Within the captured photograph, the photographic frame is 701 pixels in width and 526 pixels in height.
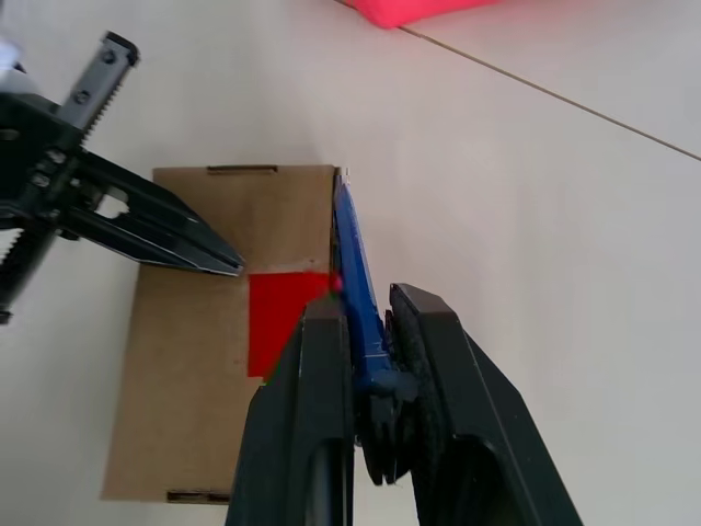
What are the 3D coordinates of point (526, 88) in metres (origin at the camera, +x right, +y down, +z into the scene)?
(0.130, -0.120, 0.299)

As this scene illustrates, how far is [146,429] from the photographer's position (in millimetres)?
180

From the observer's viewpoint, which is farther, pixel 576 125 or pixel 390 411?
pixel 576 125

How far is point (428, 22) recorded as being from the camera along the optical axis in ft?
1.065

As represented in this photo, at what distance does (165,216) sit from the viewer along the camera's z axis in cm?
18.6

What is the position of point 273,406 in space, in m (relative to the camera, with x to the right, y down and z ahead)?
(-0.010, 0.021, 0.063)

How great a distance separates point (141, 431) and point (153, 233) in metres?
0.082

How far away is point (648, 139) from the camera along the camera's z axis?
0.280m

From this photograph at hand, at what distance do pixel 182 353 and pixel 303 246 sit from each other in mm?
71

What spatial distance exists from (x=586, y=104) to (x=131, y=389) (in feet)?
1.053

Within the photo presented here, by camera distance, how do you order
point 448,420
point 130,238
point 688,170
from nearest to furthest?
point 448,420 → point 130,238 → point 688,170

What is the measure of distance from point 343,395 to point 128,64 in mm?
199

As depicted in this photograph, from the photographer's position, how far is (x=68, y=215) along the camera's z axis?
7.13 inches

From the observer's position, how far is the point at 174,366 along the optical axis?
18.8 cm

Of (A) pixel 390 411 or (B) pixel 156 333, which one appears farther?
(B) pixel 156 333

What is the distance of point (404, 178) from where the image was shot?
0.279 metres

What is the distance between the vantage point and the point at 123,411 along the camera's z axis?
0.183 m

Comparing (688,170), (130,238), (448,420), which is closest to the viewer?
(448,420)

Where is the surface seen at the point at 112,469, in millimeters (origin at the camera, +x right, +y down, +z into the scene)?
(-92, 84, 175)

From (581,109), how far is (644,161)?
0.176 ft

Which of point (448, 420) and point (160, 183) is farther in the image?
point (160, 183)

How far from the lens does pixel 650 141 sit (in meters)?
0.279

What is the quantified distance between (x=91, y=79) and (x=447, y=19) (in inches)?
10.02
